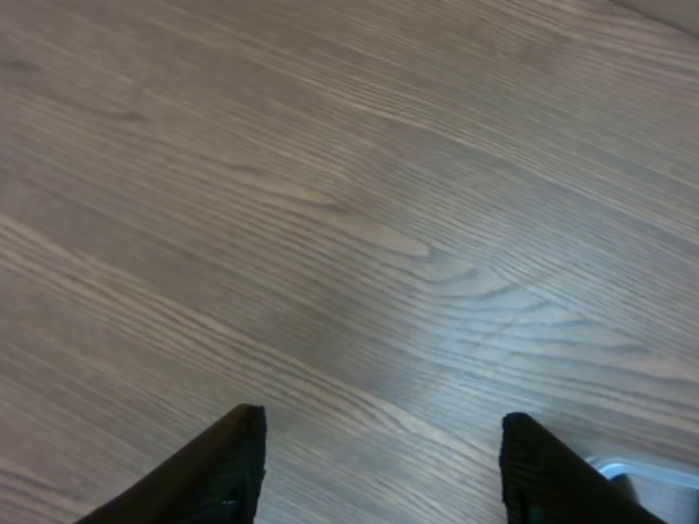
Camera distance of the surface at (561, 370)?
35.1 centimeters
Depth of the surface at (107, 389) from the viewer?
37.5 centimeters
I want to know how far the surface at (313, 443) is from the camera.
35.9 centimeters
